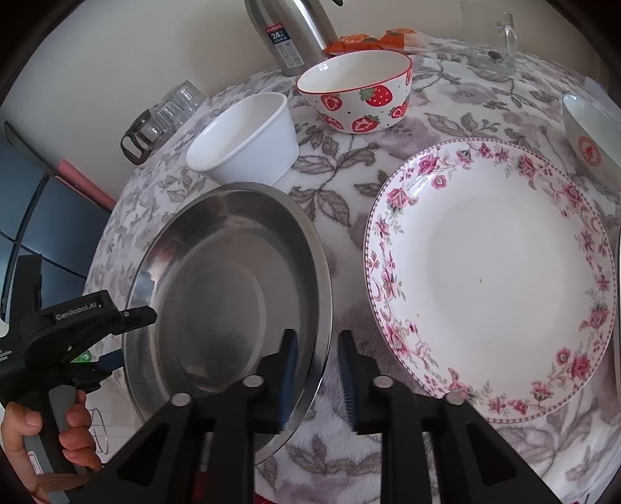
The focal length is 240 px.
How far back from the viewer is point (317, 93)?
155 millimetres

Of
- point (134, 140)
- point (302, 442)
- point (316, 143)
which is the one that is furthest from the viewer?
point (134, 140)

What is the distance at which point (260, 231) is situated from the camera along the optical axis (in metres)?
0.199

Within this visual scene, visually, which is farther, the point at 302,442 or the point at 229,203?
the point at 229,203

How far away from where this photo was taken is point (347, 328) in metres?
0.143

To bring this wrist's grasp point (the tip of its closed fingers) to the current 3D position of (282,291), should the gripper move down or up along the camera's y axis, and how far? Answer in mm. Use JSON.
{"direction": "up", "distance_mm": 23}

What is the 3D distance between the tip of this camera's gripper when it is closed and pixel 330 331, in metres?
0.019

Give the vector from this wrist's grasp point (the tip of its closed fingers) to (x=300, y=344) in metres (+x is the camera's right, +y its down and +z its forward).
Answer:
(-0.010, 0.009, 0.018)

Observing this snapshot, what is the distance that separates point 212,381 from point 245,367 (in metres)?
0.038

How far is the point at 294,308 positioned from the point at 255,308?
0.109ft

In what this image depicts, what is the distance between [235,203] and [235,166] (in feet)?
0.114

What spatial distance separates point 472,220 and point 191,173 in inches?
13.97

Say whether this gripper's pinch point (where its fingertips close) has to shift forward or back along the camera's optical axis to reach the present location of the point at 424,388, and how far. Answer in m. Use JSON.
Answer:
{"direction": "back", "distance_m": 0.039}

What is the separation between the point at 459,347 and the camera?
110 mm

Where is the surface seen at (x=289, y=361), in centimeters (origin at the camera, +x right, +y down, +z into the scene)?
(-1.0, 3.6, 9.3)

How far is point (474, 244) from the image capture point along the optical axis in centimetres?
12.6

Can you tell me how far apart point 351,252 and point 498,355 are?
117mm

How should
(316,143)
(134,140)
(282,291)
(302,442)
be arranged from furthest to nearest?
(134,140) → (316,143) → (282,291) → (302,442)

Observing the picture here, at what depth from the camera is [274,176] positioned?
0.211m

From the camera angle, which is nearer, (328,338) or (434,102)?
(328,338)

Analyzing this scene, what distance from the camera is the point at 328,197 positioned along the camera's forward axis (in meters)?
0.185

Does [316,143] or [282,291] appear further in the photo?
[316,143]

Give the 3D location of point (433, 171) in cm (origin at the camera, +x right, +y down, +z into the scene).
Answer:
(8.3, -7.2, 14.1)

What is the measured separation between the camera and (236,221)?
0.682 feet

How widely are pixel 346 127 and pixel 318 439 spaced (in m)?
0.251

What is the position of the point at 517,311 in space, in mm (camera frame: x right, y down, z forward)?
(119, 22, 102)

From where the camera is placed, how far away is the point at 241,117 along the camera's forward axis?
221 mm
